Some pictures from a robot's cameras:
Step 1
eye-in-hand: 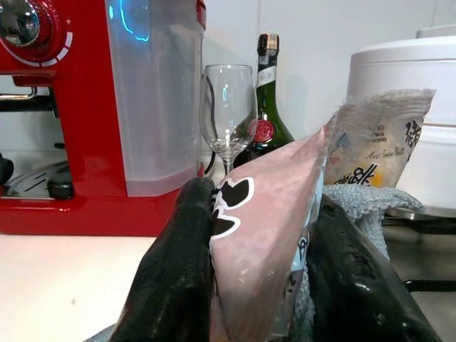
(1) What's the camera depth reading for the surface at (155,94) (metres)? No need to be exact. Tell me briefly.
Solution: It's about 0.31 metres away.
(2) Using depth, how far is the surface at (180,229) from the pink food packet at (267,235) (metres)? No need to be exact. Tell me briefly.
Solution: About 0.02 metres, straight-line.
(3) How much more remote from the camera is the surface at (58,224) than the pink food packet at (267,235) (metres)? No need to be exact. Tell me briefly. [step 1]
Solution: Estimated 0.27 metres.
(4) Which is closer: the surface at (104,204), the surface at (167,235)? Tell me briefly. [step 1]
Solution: The surface at (167,235) is closer.
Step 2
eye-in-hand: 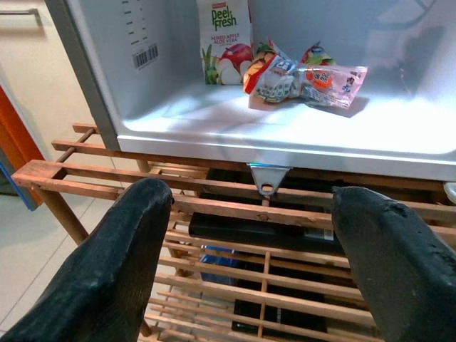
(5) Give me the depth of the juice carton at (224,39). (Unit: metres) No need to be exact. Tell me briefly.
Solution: 0.39 metres from the camera.
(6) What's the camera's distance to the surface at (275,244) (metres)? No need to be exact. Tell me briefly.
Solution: The surface at (275,244) sits about 0.45 metres away.
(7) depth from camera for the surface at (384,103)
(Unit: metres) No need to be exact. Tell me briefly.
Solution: Close to 0.35 metres.
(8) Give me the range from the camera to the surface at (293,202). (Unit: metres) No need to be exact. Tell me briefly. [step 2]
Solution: It's about 0.30 metres away.
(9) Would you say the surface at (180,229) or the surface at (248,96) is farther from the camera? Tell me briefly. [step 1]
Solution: The farther one is the surface at (248,96).
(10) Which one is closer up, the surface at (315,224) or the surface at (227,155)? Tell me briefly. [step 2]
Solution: The surface at (315,224), by the look of it.
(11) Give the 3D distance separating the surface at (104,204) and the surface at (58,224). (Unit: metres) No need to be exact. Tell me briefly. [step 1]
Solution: About 0.06 metres apart.
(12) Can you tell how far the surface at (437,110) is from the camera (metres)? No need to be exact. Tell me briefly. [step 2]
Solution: Close to 0.31 metres.
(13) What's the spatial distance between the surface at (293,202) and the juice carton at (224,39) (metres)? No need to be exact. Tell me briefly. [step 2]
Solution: 0.24 metres or so.
